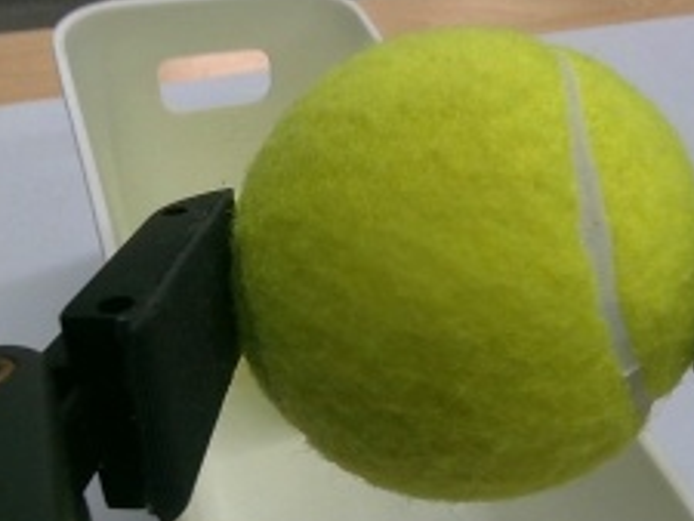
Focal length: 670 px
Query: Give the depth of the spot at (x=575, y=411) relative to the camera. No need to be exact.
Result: 3 inches
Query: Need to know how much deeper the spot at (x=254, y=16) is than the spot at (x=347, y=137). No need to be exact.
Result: 6 inches
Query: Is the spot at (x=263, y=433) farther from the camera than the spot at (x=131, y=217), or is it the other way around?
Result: The spot at (x=131, y=217)
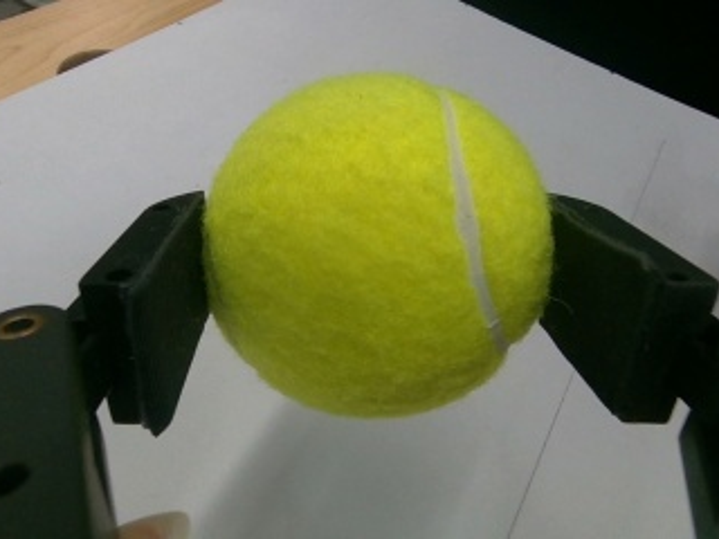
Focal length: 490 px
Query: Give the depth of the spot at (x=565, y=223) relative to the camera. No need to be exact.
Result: 4 inches
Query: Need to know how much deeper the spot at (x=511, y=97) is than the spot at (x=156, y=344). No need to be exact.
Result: 10 inches
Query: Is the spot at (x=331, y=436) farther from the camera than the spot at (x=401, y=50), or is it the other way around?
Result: The spot at (x=401, y=50)
